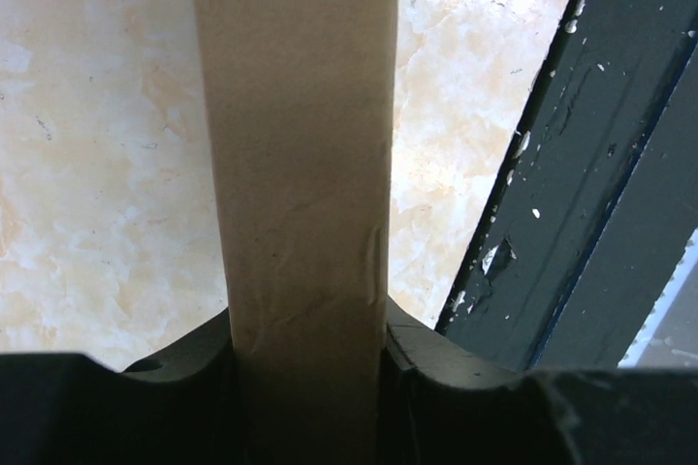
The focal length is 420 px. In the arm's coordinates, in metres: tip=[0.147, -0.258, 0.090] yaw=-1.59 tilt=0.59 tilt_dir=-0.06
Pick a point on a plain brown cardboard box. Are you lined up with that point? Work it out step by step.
Plain brown cardboard box: at (297, 53)
Spot straight below the gripper: (314, 286)
Offset right in the image ≈ -0.005 m
Offset up in the image ≈ 0.069 m
Image right, in the arm's axes = (cos(yaw), sin(yaw)) = (cos(-1.59), sin(-1.59)) = (-0.019, -1.000)
Image up, in the arm's axes = (-sin(yaw), cos(yaw)) = (1.000, -0.019)
Move = offset right × image right + offset up × image up = -0.005 × (-0.019, -1.000) + 0.069 × (1.000, -0.019) = (0.069, 0.004) m
Target = tip + move = (0.147, -0.258) + (0.069, 0.004) = (0.216, -0.254) m
Length of the move = √(0.069² + 0.004²) = 0.069 m
Lined up (within 0.02 m)? 0.069 ≥ 0.02, so no
